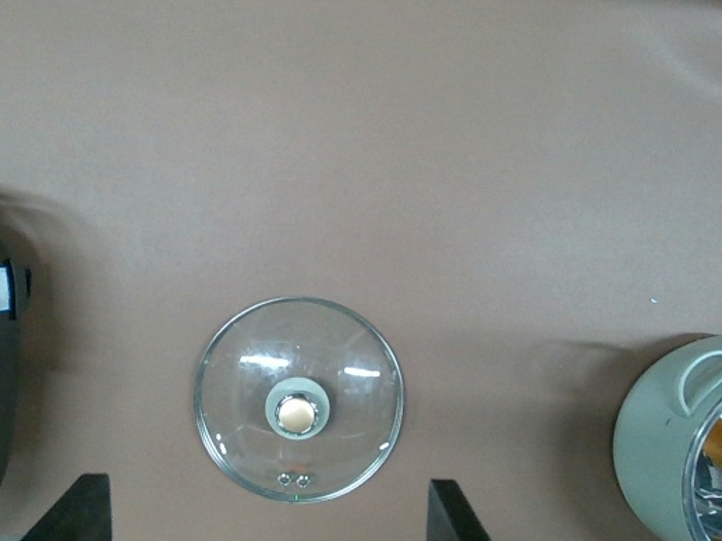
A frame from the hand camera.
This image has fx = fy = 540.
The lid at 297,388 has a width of 24.0 centimeters.
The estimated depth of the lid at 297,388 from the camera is 58.9 centimeters.
